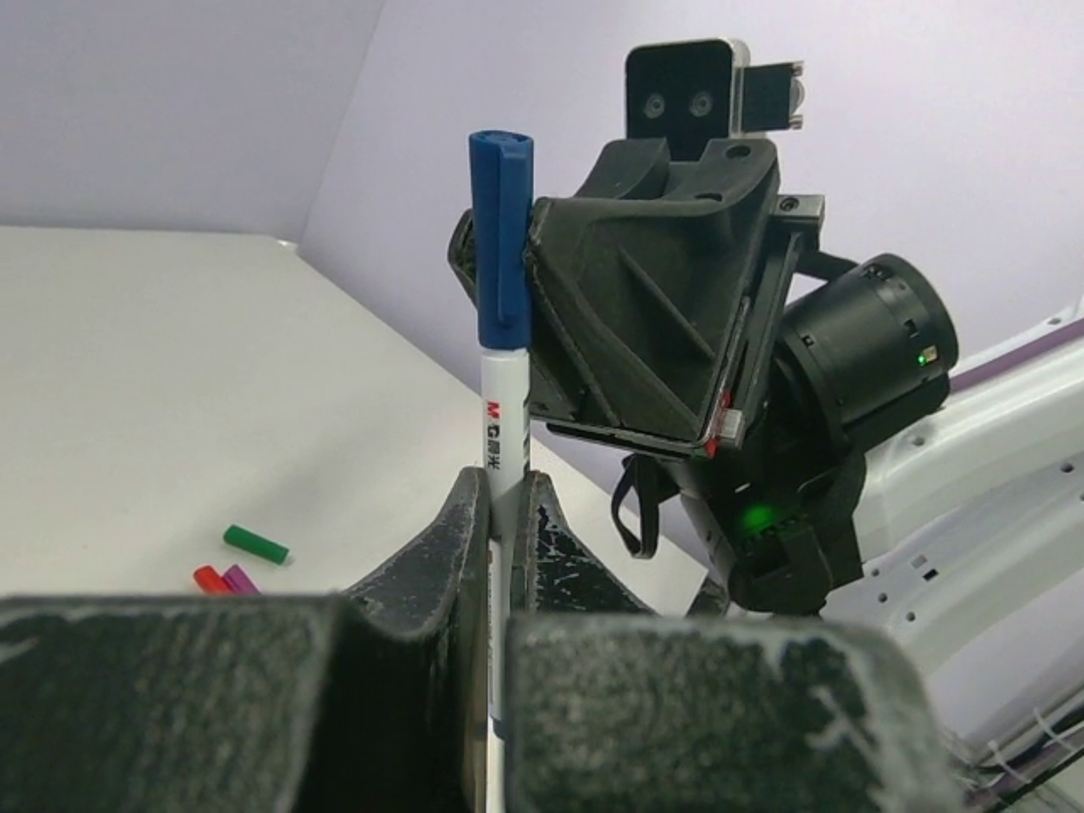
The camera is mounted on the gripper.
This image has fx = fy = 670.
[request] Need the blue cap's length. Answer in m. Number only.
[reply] 0.041
